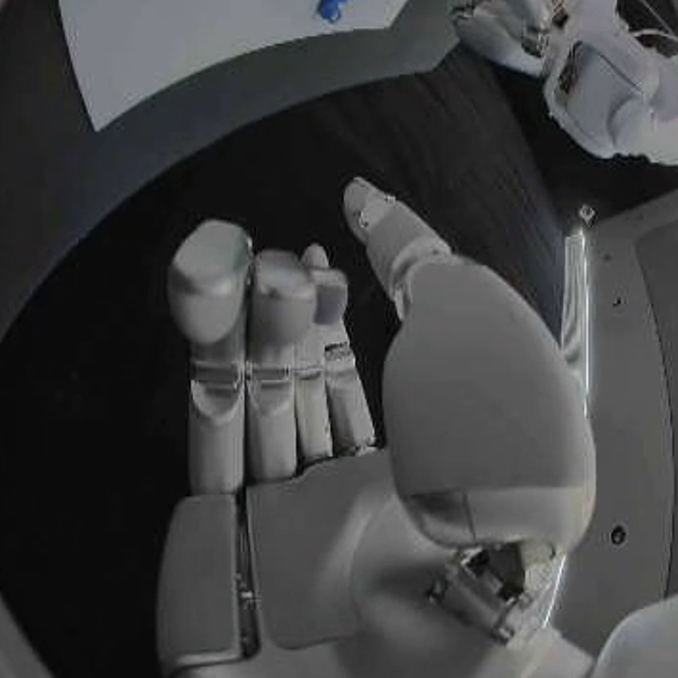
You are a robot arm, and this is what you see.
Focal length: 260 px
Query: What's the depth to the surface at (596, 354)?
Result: 1157 millimetres.
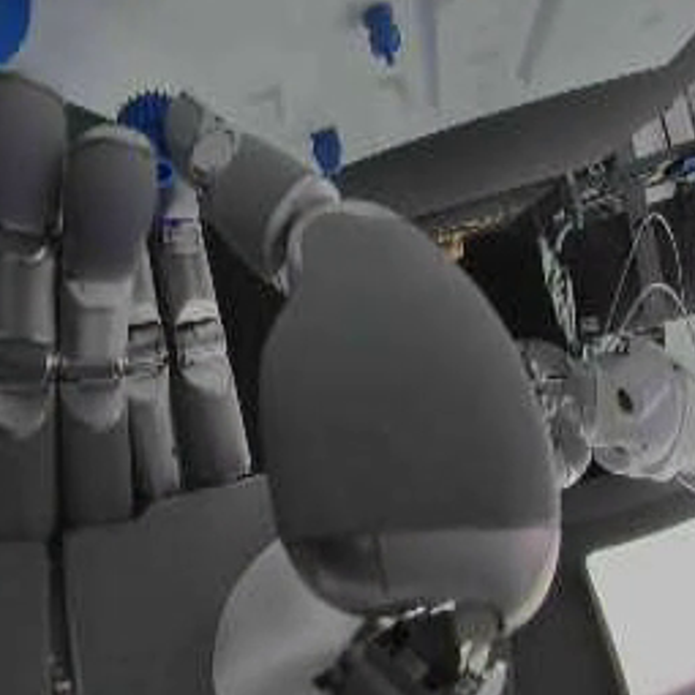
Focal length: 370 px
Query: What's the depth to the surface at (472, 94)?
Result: 222 millimetres.
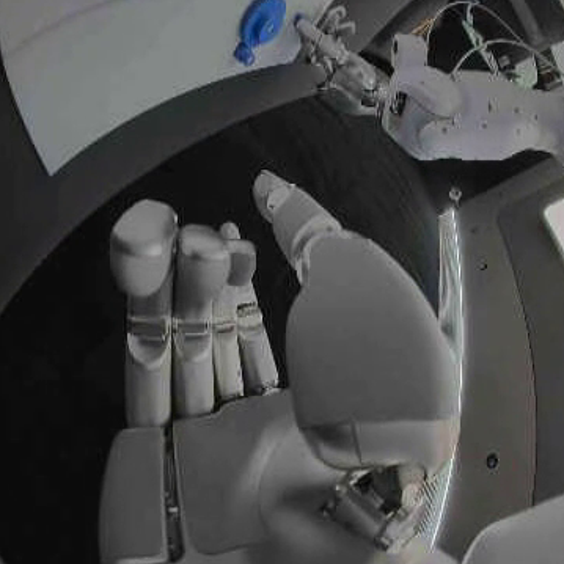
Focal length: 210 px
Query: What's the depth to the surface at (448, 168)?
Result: 2024 millimetres.
